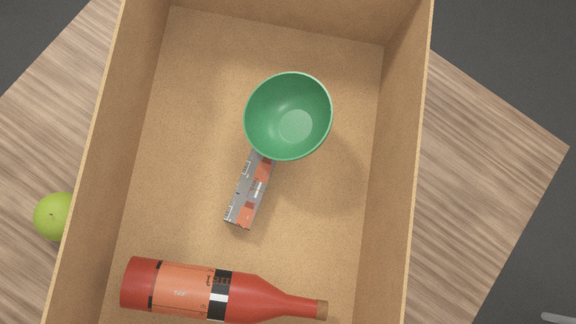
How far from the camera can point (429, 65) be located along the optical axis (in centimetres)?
84.5

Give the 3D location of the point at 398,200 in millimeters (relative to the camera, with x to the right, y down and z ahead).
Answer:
(148, 51, 614)

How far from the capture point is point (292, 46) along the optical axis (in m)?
0.821

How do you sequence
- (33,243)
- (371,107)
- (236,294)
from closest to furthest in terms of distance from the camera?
(236,294)
(33,243)
(371,107)

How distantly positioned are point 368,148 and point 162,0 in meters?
0.425

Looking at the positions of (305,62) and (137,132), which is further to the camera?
(305,62)

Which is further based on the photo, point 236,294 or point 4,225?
point 4,225

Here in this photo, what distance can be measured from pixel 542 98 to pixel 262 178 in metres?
1.530

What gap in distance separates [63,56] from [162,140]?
0.224 m

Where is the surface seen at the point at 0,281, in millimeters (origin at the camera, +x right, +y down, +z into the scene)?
(-438, 183, 700)

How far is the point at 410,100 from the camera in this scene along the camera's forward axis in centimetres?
63.5

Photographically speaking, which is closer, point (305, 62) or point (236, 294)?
point (236, 294)

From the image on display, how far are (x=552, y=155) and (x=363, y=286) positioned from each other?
0.438 meters

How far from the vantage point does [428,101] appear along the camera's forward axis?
83.1 centimetres

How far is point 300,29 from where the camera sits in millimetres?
828

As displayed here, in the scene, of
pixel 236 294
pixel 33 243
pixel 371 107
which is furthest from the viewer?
pixel 371 107

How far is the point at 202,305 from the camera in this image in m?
0.651

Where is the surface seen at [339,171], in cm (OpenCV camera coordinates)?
(8.9, 1.7, 78.5)

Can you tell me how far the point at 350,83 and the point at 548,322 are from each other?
1366 millimetres

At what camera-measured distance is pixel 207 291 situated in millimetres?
653

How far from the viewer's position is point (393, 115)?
704mm

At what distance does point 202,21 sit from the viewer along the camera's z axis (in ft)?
2.665

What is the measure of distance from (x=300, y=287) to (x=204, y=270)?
0.164m
